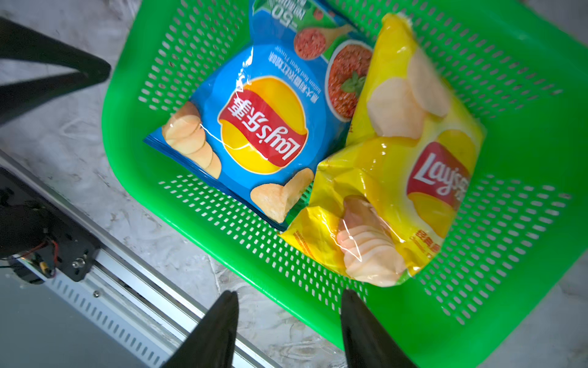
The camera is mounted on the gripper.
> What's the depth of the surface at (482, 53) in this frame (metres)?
Approx. 0.162 m.
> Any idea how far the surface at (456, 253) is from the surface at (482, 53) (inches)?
Approx. 6.7 in.
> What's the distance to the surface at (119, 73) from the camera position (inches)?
Approx. 6.9 in.
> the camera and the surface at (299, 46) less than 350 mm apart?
Yes.
